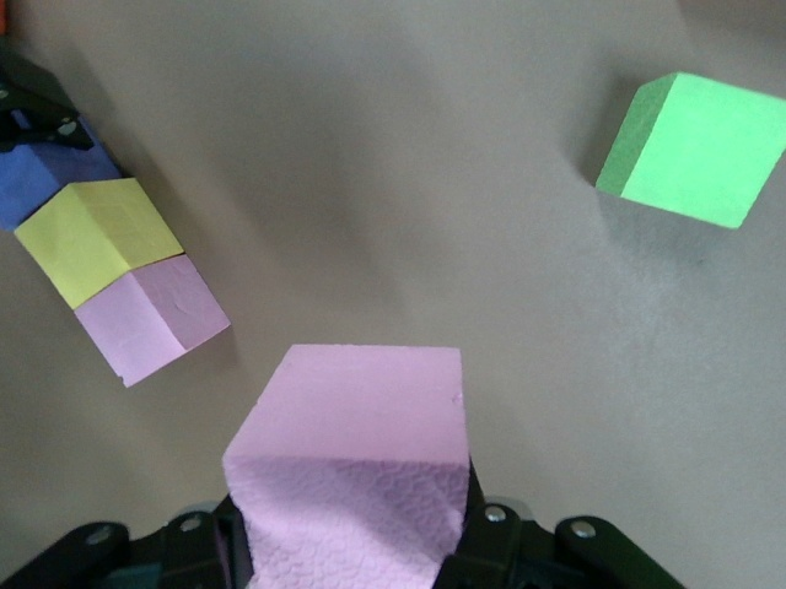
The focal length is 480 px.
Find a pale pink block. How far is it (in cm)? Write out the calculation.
Pixel: (160, 309)
Edges: (125, 275), (177, 356)
Apparent size = √((177 - 125)² + (356 - 275)²) = 96 px
Real size ≈ 6.1 cm
Depth = focal length · real size / apparent size = 480 · 6.1 / 96 = 30.5 cm
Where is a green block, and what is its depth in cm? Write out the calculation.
Pixel: (696, 150)
Edges: (678, 212), (715, 81)
Apparent size = √((715 - 678)² + (212 - 81)²) = 136 px
Real size ≈ 6.0 cm
Depth = focal length · real size / apparent size = 480 · 6.0 / 136 = 21.2 cm
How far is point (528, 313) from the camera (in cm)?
32.1
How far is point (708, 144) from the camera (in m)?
0.221
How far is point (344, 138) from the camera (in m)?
0.312
